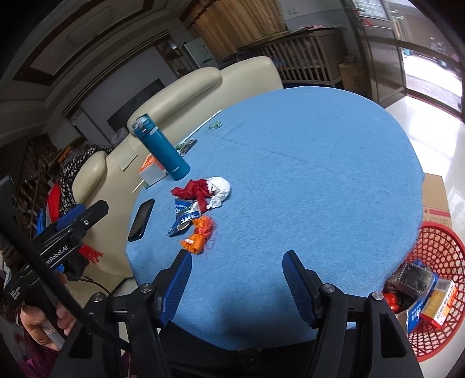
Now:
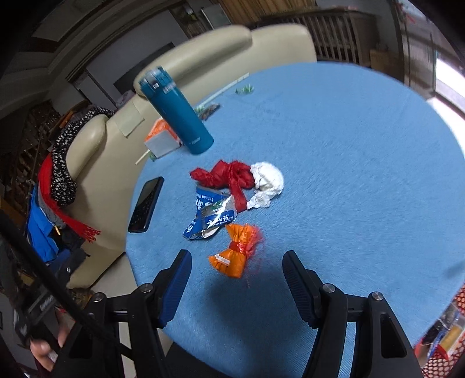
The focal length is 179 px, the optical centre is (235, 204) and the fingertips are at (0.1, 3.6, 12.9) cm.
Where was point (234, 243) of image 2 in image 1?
[196, 229]
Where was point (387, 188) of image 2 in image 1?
[310, 177]
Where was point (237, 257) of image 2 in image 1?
[196, 237]
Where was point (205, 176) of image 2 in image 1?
[181, 191]
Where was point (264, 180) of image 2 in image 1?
[215, 187]
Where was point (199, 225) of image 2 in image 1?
[176, 224]
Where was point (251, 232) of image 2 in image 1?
[205, 220]
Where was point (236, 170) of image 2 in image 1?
[200, 185]
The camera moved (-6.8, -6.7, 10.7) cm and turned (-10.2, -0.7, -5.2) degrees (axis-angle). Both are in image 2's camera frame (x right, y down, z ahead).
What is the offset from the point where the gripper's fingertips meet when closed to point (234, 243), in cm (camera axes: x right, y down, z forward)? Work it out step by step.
In image 1: (196, 229)
Lens distortion: small
With the camera's turn undone = (196, 229) rotated by (10.2, 0.7, 5.2) degrees = (198, 193)
Parallax in y = 193 - 243 = -50 px
Pixels from centre = 193 - 204 = -11 px
Depth = (focal length * move down - pixels from centre * move ahead) / parallax = (179 * (-6.7) - (-11) * 10.7) / (-50) = (-1199.3 - (-117.7)) / (-50) = -1081.6 / (-50) = 21.6 cm
Right of the camera = (x - centre x) * depth / focal length = (234 - 235) * 21.6 / 179 = -0.1 cm
Down from the camera = (y - centre y) * depth / focal length = (243 - 204) * 21.6 / 179 = 4.7 cm
From the fingertips = (right, down, depth) - fingertips = (-0.1, 4.7, 21.6) - (0.1, 3.6, 12.9) = (-0.2, 1.1, 8.7) cm
Is that point where the fingertips would close? no
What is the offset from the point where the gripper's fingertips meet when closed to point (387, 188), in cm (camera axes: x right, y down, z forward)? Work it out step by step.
In image 1: (310, 177)
Lens distortion: too large to triangulate
Depth by eye ~ 18.3 cm
Right of the camera ~ 21.5 cm
Down from the camera ~ -2.3 cm
From the fingertips = (right, down, depth) - fingertips = (21.5, -2.3, 18.3) - (0.1, 3.6, 12.9) = (21.4, -5.9, 5.4) cm
Is that point where the fingertips would close? no
